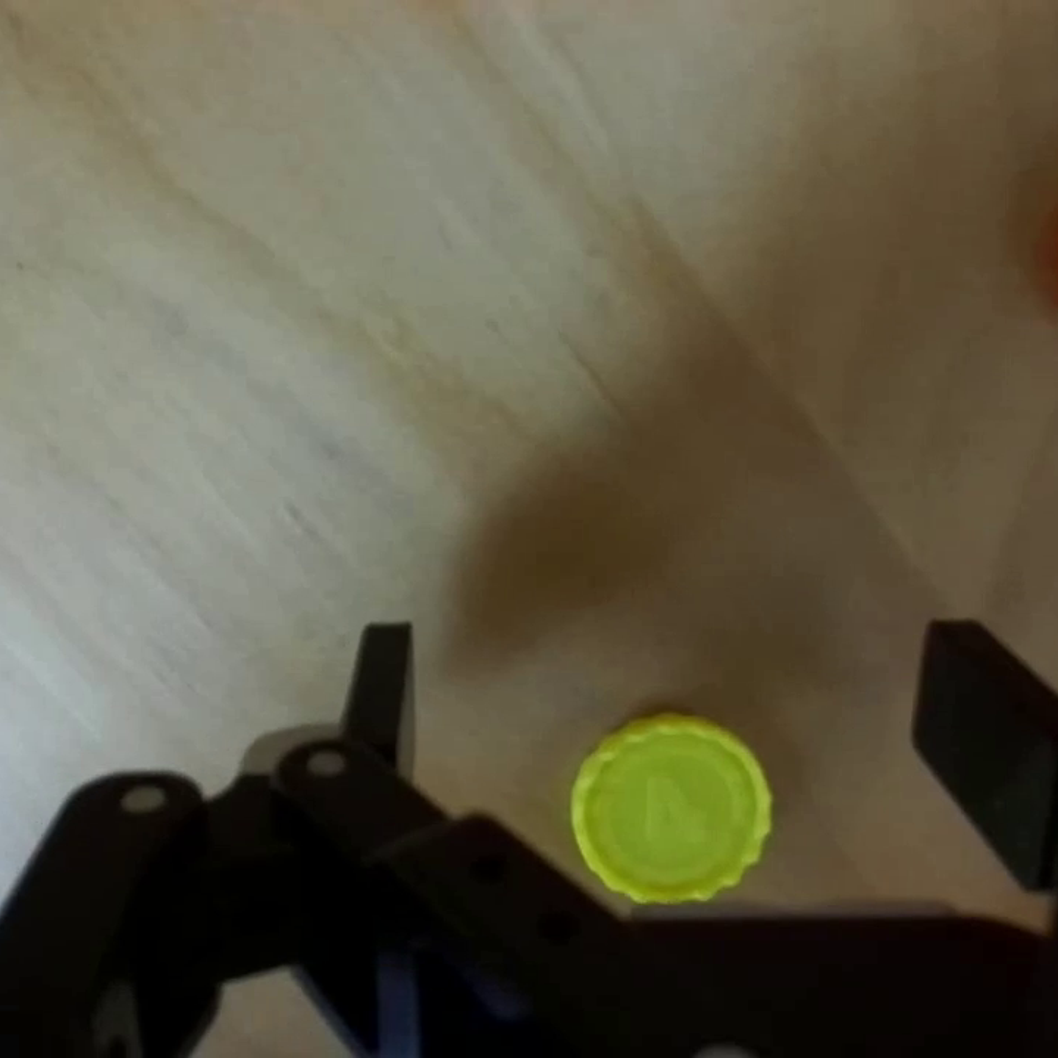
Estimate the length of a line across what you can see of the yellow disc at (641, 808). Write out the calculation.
Actual size ≈ 3.3 cm
Endpoints: (569, 808), (772, 808)
Apparent size = 772 - 569 = 203 px
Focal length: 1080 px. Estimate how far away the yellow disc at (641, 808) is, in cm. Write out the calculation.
Depth = focal length × actual size / apparent size = 1080 × 3.3 / 203 = 17.6 cm
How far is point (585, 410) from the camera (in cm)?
16.5
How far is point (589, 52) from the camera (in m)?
0.15
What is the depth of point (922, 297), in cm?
16.2
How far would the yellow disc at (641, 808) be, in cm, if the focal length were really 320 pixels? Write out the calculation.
Depth = focal length × actual size / apparent size = 320 × 3.3 / 203 = 5.2 cm
